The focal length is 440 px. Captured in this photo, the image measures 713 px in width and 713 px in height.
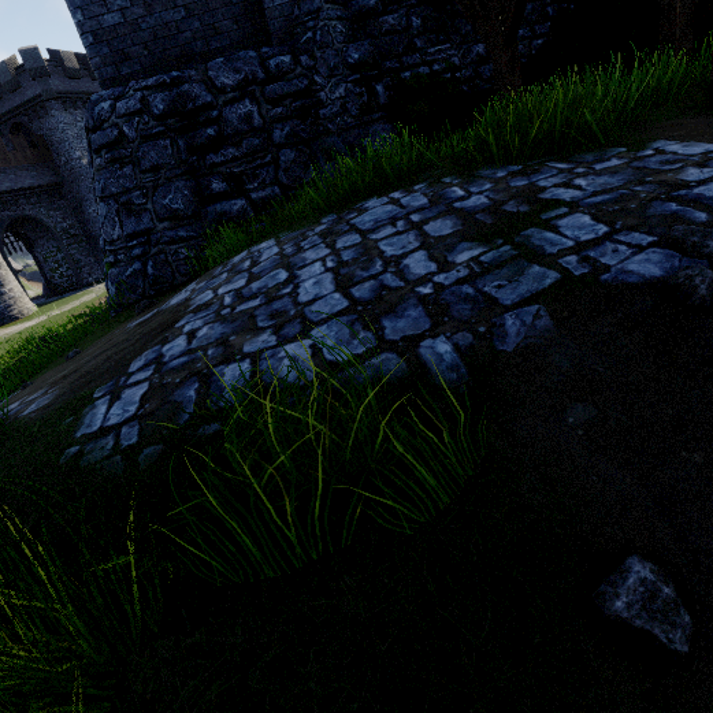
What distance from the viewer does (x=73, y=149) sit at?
111 feet

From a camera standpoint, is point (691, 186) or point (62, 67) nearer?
point (691, 186)

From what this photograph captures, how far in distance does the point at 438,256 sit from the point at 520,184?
3.78ft

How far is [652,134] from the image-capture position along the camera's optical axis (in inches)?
147

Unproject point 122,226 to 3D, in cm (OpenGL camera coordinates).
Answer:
(-423, 235, -762)

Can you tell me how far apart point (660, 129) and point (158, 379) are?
14.5 ft

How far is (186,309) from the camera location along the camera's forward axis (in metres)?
3.58

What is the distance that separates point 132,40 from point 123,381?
27.2 feet

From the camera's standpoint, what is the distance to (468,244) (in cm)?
283

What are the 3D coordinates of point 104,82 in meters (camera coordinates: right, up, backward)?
(-4.73, 5.14, -7.91)

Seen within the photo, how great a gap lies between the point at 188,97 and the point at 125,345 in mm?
6297

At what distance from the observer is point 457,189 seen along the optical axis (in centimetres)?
372

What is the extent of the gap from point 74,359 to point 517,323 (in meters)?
4.88

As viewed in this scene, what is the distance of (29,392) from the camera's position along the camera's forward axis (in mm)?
3826

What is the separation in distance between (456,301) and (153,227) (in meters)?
6.94

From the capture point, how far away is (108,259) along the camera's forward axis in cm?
789

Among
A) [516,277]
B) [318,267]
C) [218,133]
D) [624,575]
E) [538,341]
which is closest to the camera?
[624,575]

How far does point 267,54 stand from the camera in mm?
7986

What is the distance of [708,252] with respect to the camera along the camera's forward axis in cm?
204

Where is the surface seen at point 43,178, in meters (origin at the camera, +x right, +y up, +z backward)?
(-25.49, 14.48, -33.87)

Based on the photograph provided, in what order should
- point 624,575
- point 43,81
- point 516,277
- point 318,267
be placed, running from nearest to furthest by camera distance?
point 624,575 < point 516,277 < point 318,267 < point 43,81

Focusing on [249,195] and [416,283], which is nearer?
[416,283]

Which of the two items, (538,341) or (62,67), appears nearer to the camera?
(538,341)
